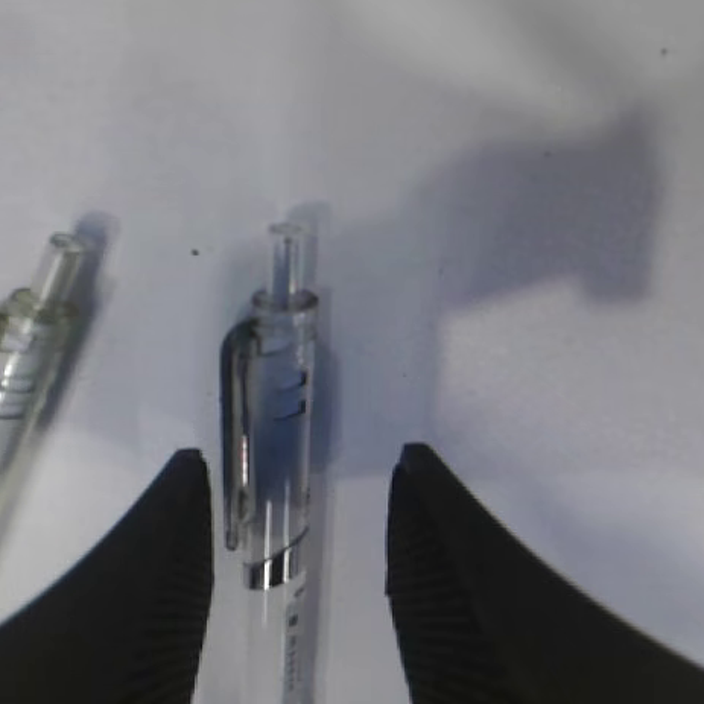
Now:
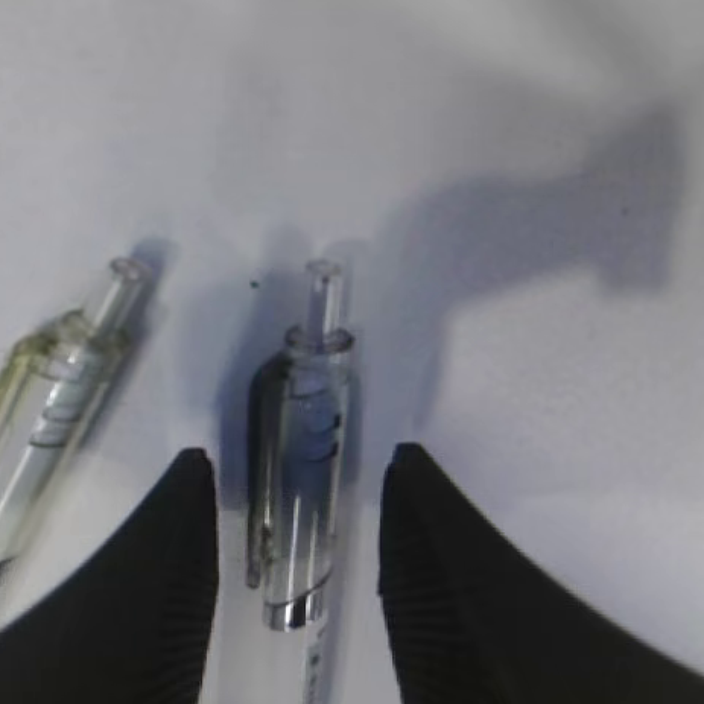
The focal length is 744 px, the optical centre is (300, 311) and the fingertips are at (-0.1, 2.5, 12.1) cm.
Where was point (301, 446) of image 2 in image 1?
[269, 404]
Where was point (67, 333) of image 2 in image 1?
[16, 308]
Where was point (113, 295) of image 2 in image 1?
[56, 268]
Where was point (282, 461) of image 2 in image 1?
[252, 421]
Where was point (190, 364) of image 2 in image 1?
[146, 333]
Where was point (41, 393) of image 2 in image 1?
out of view
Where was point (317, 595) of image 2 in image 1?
[293, 553]
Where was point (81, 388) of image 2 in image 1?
[34, 359]
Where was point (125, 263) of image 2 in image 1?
[65, 238]
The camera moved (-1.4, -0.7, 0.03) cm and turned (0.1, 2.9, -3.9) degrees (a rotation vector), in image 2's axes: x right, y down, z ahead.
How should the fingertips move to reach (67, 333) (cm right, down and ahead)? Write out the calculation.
Same point in image 1: (16, 308)
Lens distortion: small
Without the rotation = (16, 308) rotated by (-0.1, -2.9, 3.9) degrees = (-27, 288)
Shift in x = -27 - 67 = -94 px
Pixels from centre = -27 - 300 = -327 px
Depth = (focal length × move right - pixels from centre × move ahead) / shift = (744 × (-1.4) - (-327) × 0.03) / (-94) = (-1041.6 - (-9.81)) / (-94) = -1031.79 / (-94) = 11.0 cm
Right of the camera = (x - centre x) × depth / focal length = (67 - 300) × 11.0 / 744 = -3.4 cm
Down from the camera = (y - centre y) × depth / focal length = (333 - 311) × 11.0 / 744 = 0.3 cm
From the fingertips = (right, down, depth) - fingertips = (-3.4, 0.3, 11.0) - (-0.1, 2.5, 12.1) = (-3.3, -2.2, -1.1) cm
Between the fingers? no
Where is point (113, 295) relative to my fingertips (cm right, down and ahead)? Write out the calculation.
Same point in image 1: (56, 268)
Lens distortion: small
Without the rotation = (56, 268) rotated by (-0.1, -2.9, 3.9) degrees = (17, 250)
Shift in x = 17 - 113 = -96 px
Pixels from centre = 17 - 300 = -283 px
Depth = (focal length × move right - pixels from centre × move ahead) / shift = (744 × (-1.4) - (-283) × 0.03) / (-96) = (-1041.6 - (-8.49)) / (-96) = -1033.11 / (-96) = 10.8 cm
Right of the camera = (x - centre x) × depth / focal length = (113 - 300) × 10.8 / 744 = -2.7 cm
Down from the camera = (y - centre y) × depth / focal length = (295 - 311) × 10.8 / 744 = -0.2 cm
From the fingertips = (right, down, depth) - fingertips = (-2.7, -0.2, 10.8) - (-0.1, 2.5, 12.1) = (-2.6, -2.7, -1.3) cm
Between the fingers? no
